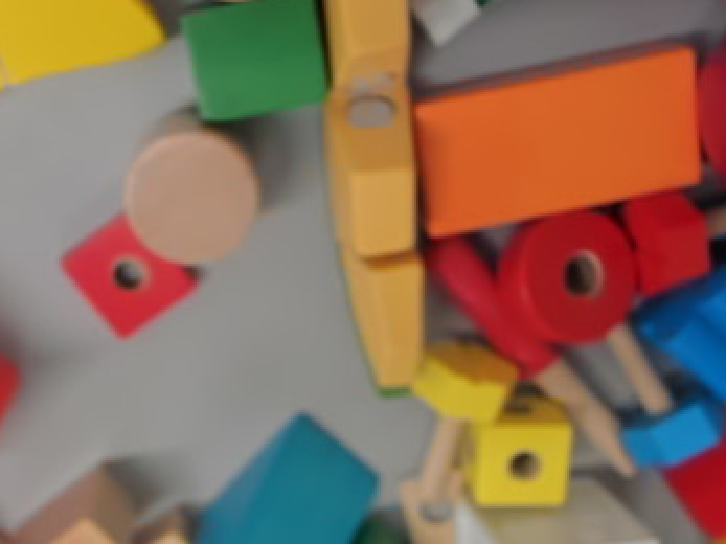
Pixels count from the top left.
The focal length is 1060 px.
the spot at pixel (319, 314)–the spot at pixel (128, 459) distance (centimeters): 9.2
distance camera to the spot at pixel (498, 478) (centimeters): 37.5
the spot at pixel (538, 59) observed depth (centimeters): 37.2
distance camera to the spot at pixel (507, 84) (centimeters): 35.6
